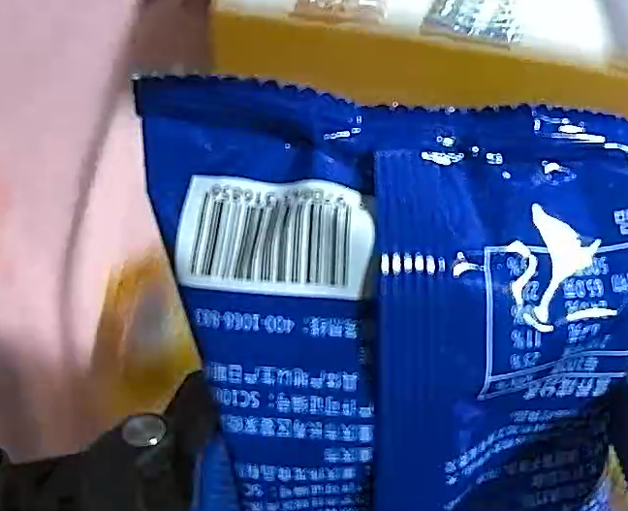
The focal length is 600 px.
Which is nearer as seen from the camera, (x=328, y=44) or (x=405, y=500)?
(x=405, y=500)

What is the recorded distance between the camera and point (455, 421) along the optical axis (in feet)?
0.268

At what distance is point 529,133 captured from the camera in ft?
0.252

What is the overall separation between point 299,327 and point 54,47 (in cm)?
36.8

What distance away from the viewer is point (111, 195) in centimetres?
32.5

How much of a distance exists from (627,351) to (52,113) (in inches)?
13.95

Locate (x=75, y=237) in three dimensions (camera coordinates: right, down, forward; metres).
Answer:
(-0.135, -0.006, 0.315)

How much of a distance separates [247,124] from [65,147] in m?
0.298

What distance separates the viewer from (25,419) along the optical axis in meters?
0.262

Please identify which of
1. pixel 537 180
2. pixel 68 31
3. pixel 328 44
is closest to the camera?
pixel 537 180

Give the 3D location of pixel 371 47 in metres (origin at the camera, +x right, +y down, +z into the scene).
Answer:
(0.025, -0.095, 0.261)

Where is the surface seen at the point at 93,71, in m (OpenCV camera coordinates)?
(-0.150, -0.114, 0.362)

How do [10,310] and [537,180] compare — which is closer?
[537,180]

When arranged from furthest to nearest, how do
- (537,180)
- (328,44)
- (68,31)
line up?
(68,31) > (328,44) > (537,180)

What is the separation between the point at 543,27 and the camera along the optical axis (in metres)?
0.425

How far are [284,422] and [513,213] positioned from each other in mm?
44

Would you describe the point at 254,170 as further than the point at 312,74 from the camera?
No

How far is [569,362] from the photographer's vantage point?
0.264 feet

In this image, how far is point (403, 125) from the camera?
0.261 feet

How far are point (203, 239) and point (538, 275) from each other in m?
0.045

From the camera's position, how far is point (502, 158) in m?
0.077

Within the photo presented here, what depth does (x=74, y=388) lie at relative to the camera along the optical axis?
0.280 m
